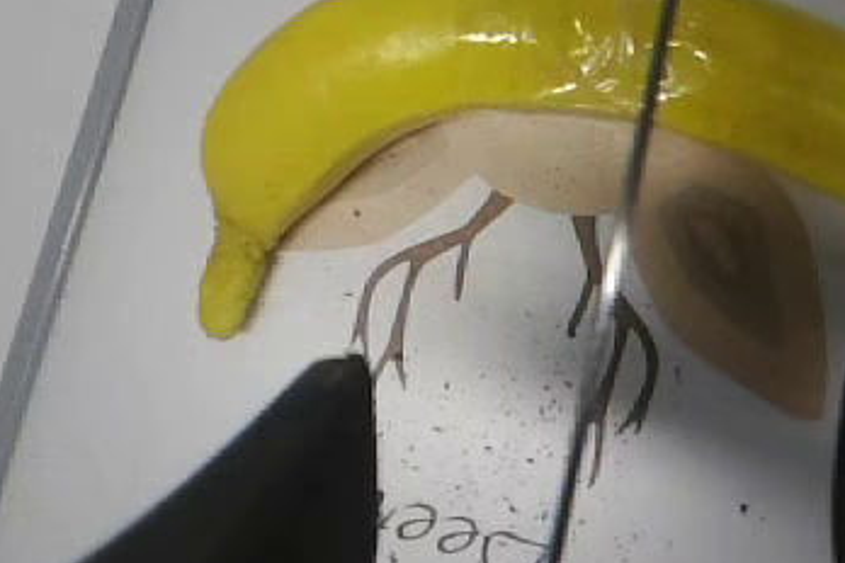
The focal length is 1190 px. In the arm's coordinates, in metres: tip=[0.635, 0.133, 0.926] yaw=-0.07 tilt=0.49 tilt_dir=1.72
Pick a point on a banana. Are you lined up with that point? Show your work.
Banana: pixel (426, 40)
Where the gripper would land: (668, 355)
Gap right in the picture ~ -0.048 m
Gap up in the picture ~ 0.064 m
Picture right, in the arm's axes = (cos(yaw), sin(yaw)) = (cos(-0.07), sin(-0.07)) = (0.998, -0.070)
Picture up, in the arm's axes = (-sin(yaw), cos(yaw)) = (0.070, 0.998)
Move = gap right * picture right + gap up * picture up = -0.048 * (0.998, -0.070) + 0.064 * (0.070, 0.998) = (-0.043, 0.067) m
New position = tip + move = (0.635, 0.133) + (-0.043, 0.067) = (0.592, 0.200) m
Length of the move = sqrt((-0.043)**2 + 0.067**2) = 0.080 m
Lined up (within 0.02 m)? 0.080 >= 0.02, so no
